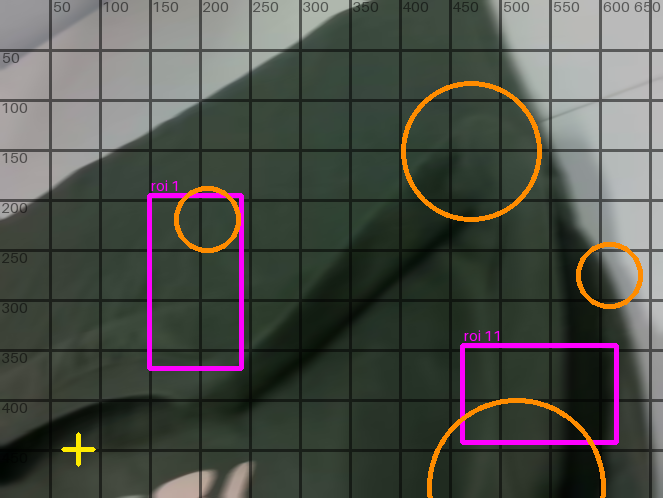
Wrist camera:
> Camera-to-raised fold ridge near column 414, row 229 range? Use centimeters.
30.4
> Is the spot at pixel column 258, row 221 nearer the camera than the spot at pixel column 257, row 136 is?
yes
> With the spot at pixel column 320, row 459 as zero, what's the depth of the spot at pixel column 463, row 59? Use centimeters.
12.0
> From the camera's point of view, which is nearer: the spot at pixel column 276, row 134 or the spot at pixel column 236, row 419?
spot at pixel column 236, row 419
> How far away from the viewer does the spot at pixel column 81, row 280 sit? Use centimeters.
47.2
